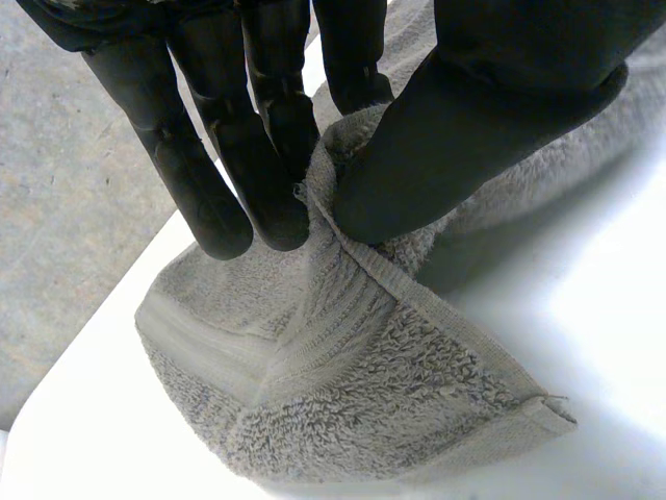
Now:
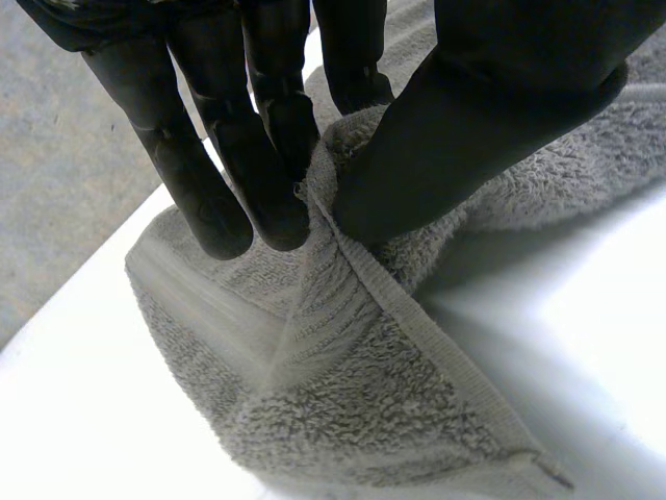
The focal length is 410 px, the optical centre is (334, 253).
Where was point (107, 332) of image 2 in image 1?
[122, 389]
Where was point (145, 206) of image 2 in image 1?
[146, 254]
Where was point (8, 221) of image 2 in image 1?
[14, 285]
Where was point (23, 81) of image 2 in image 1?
[17, 148]
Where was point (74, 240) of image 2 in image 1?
[80, 295]
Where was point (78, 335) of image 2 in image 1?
[93, 394]
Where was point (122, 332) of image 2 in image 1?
[137, 389]
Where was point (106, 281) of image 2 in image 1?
[116, 335]
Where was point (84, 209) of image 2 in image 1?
[87, 264]
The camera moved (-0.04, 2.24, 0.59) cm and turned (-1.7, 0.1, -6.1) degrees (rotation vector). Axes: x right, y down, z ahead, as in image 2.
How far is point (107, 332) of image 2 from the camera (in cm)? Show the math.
Match in image 1: (122, 389)
Lens distortion: small
Without the rotation = (122, 389) rotated by (1.7, -0.1, 6.1) degrees = (110, 353)
Disparity in y = 353 - 332 = 21 px
Pixels from centre = 353 - 253 = 100 px
Depth = (focal length * move down - pixels from centre * move ahead) / disparity = (410 * 2.24 - 100 * 0.59) / 21 = (918.4 - 59) / 21 = 859.4 / 21 = 40.9 cm
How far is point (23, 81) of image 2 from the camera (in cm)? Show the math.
Match in image 1: (17, 148)
Lens distortion: small
Without the rotation = (17, 148) rotated by (1.7, -0.1, 6.1) degrees = (27, 101)
Disparity in y = 101 - 81 = 20 px
Pixels from centre = 101 - 253 = -152 px
Depth = (focal length * move down - pixels from centre * move ahead) / disparity = (410 * 2.24 - (-152) * 0.59) / 20 = (918.4 - (-89.68)) / 20 = 1008.08 / 20 = 50.4 cm
